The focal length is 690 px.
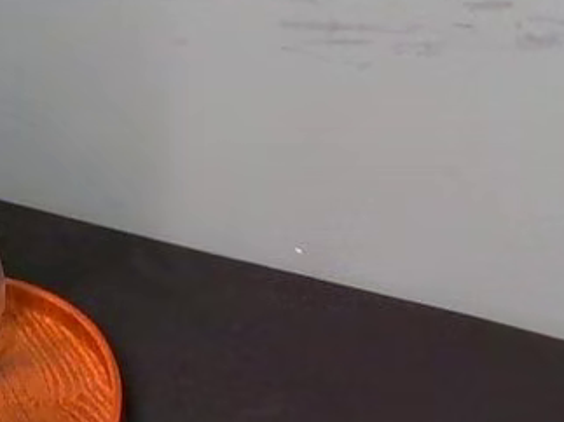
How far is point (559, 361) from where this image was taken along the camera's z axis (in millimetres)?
357

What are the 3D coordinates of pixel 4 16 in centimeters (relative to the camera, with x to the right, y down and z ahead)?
(-19.3, -13.5, 53.6)

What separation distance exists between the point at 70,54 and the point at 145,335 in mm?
223

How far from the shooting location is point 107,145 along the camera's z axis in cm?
52.6

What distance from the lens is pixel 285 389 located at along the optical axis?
1.134ft

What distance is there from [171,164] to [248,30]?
0.375 feet

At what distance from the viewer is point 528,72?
1.163ft

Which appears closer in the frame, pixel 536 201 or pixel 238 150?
pixel 536 201

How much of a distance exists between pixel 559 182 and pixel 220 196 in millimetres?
227

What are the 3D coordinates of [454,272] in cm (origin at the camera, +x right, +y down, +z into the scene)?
(10.5, 3.7, 40.9)

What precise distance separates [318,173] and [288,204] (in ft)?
0.108

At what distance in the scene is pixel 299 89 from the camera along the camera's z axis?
0.428 metres

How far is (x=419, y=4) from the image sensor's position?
0.374 m

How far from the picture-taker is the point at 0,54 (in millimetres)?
551

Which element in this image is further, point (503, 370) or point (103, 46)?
point (103, 46)

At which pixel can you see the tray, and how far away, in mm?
(61, 387), 350 mm

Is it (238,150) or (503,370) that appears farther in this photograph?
(238,150)

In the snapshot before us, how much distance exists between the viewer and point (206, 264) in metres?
0.486
